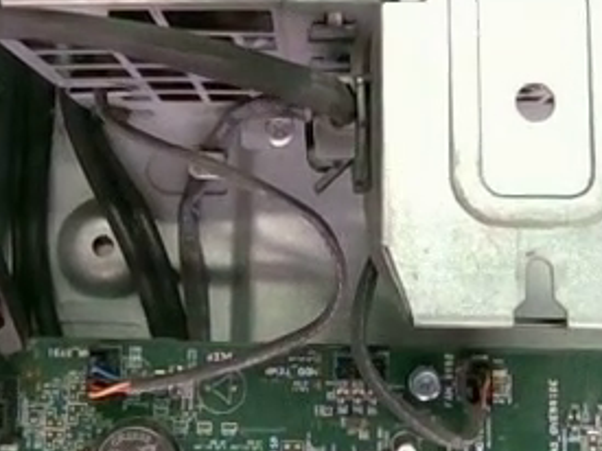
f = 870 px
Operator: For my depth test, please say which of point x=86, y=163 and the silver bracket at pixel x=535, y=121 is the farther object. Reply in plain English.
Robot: It would be point x=86, y=163.
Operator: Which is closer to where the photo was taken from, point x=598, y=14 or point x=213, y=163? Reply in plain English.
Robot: Point x=598, y=14 sits closer.
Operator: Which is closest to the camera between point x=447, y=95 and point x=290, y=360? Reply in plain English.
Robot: Point x=447, y=95 is nearer the lens.
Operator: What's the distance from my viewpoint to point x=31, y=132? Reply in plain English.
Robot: 9.1 in, roughly.
